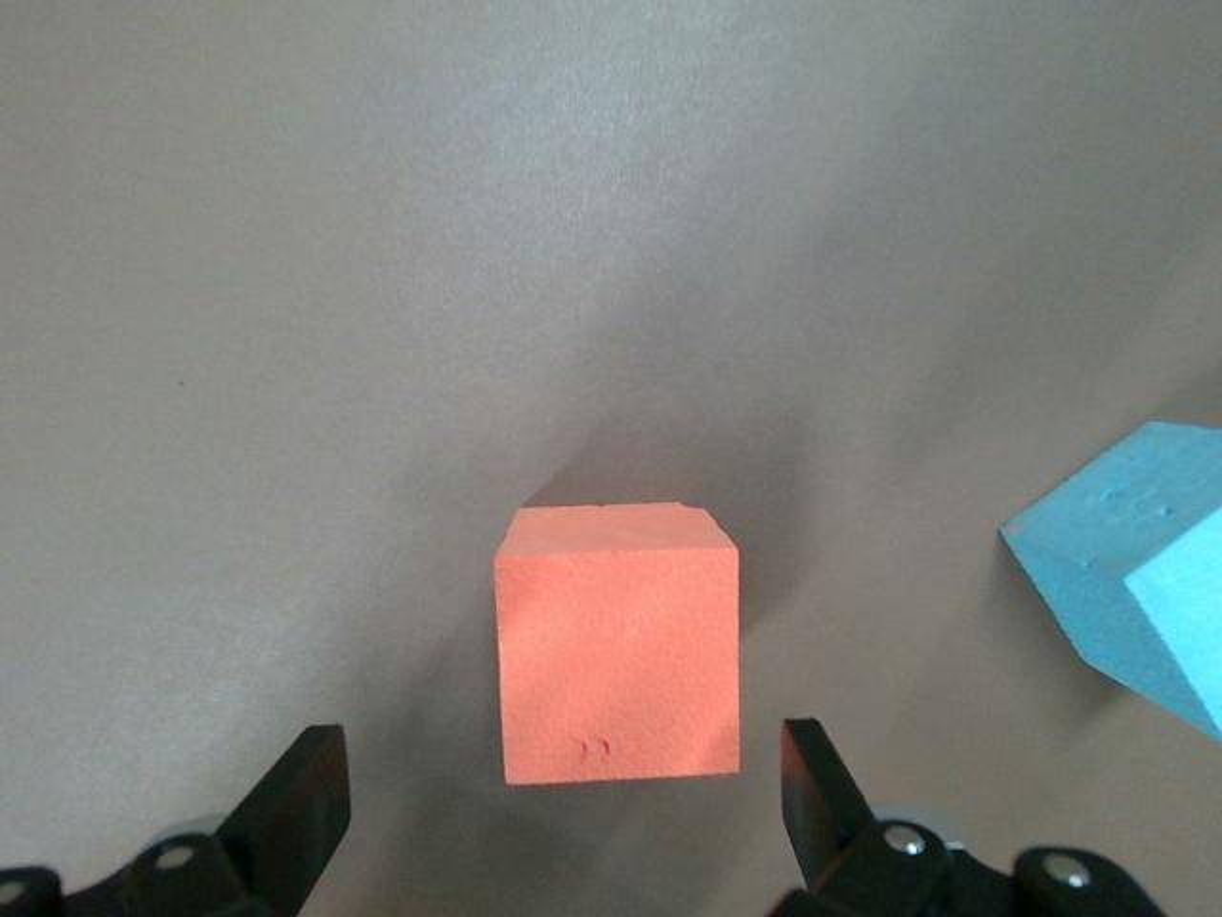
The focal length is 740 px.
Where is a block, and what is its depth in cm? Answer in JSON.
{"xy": [617, 597], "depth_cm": 18.2}
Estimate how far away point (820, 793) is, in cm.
12.1
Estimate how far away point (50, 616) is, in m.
0.23
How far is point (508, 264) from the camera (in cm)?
22.5
